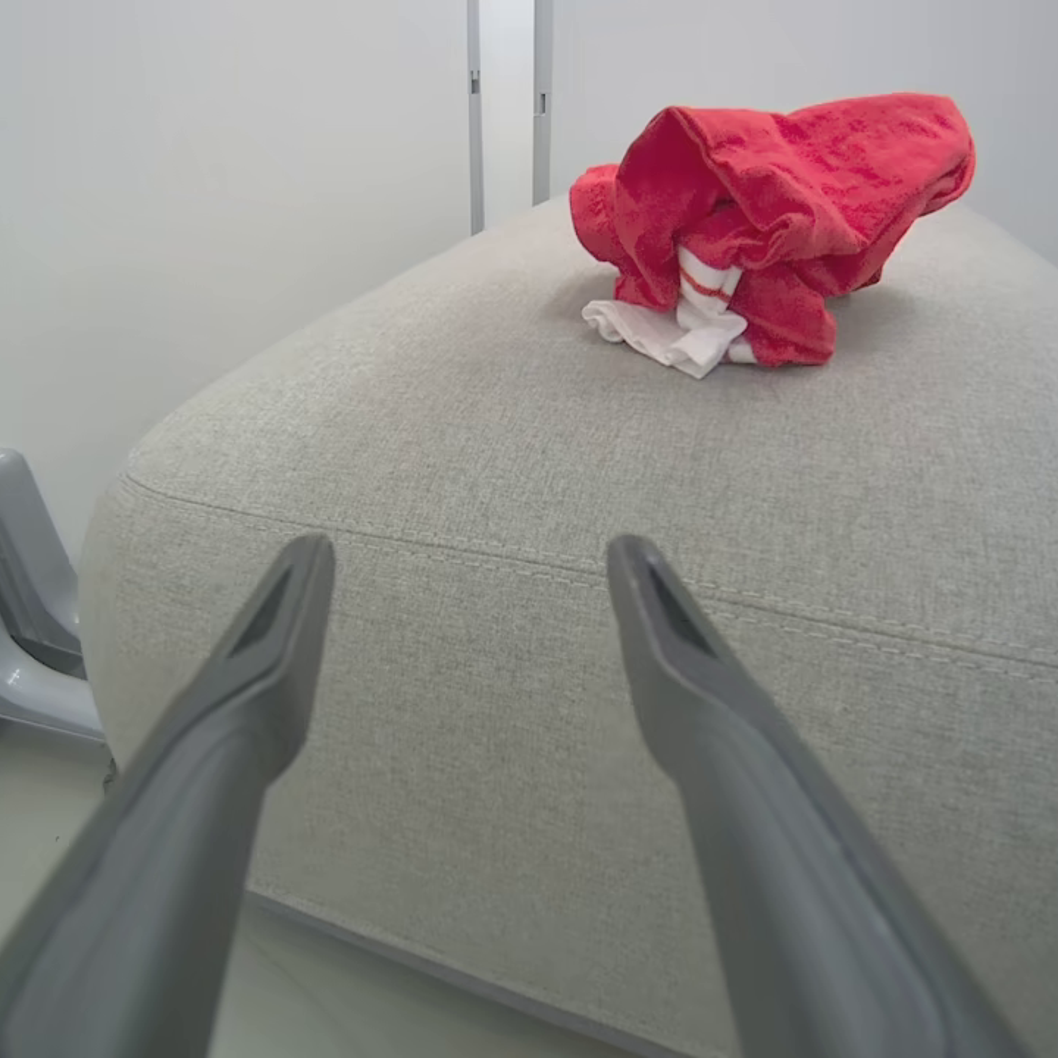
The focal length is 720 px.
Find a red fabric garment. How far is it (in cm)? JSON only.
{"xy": [772, 207], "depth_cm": 28.1}
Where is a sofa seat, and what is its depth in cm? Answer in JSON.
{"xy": [948, 443], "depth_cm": 25.9}
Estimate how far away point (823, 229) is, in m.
0.278
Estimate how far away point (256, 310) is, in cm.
81.6
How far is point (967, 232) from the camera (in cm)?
54.1
